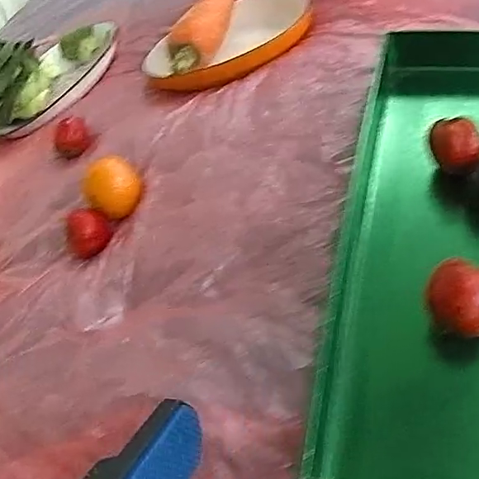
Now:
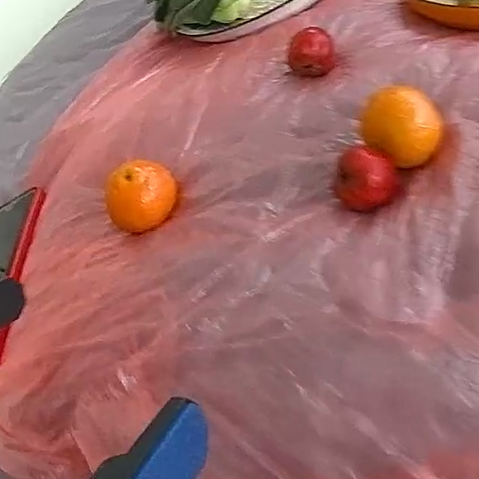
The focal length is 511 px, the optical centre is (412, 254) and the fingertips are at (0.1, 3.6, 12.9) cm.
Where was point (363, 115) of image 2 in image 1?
[84, 185]
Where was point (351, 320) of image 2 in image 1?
[65, 334]
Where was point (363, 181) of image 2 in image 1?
[80, 235]
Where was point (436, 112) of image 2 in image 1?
[133, 171]
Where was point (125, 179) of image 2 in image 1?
out of view
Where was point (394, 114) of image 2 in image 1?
[98, 181]
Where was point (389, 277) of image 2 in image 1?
[89, 301]
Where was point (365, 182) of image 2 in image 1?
[81, 235]
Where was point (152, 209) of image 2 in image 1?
out of view
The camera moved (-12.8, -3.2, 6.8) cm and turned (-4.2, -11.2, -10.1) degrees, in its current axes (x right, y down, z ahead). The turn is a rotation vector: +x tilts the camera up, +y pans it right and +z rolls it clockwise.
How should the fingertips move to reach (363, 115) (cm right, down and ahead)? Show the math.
Match in image 1: (84, 185)
Lens distortion: too large to triangulate
Estimated depth ≈ 26.2 cm
Right of the camera ≈ -2.6 cm
Down from the camera ≈ -7.4 cm
From the fingertips = (right, down, depth) - fingertips = (-2.6, -7.4, 26.2) - (0.1, 3.6, 12.9) = (-2.7, -11.0, 13.3) cm
Between the fingers? no
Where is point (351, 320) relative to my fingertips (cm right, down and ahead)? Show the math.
Match in image 1: (65, 334)
Lens distortion: too large to triangulate
Estimated depth ≈ 21.0 cm
Right of the camera = (x - centre x) · depth / focal length = (351 - 412) · 21.0 / 511 = -2.5 cm
Down from the camera = (y - centre y) · depth / focal length = (320 - 254) · 21.0 / 511 = 2.7 cm
From the fingertips = (right, down, depth) - fingertips = (-2.5, 2.7, 21.0) - (0.1, 3.6, 12.9) = (-2.6, -0.9, 8.1) cm
Between the fingers? no
